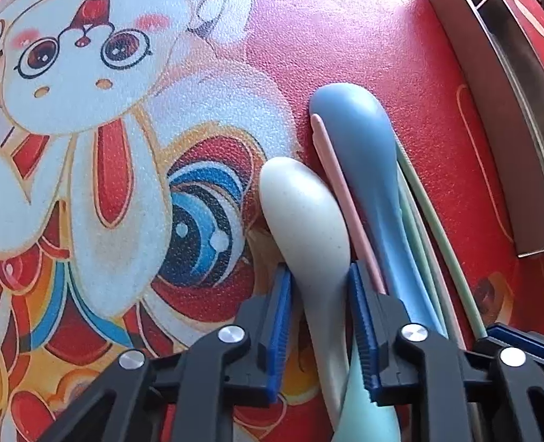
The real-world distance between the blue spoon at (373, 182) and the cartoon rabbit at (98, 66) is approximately 14.7 cm.
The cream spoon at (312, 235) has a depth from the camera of 12.0 cm.
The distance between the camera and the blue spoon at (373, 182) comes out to 13.3 cm.
